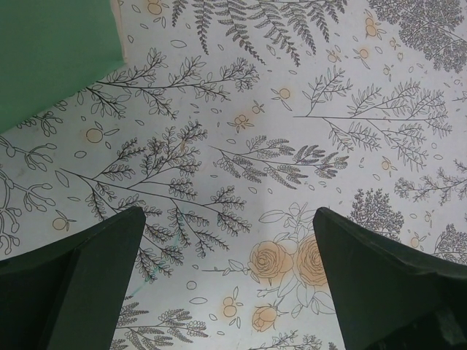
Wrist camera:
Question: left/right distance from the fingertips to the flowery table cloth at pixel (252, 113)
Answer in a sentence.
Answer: In the left-right direction, the flowery table cloth at pixel (252, 113) is displaced from the claw by 1.6 centimetres to the right.

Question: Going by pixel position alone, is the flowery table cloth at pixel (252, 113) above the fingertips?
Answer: Yes.

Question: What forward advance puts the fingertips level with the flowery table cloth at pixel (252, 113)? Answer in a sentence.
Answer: The fingertips would draw level with the flowery table cloth at pixel (252, 113) after a forward move of 8.5 centimetres.

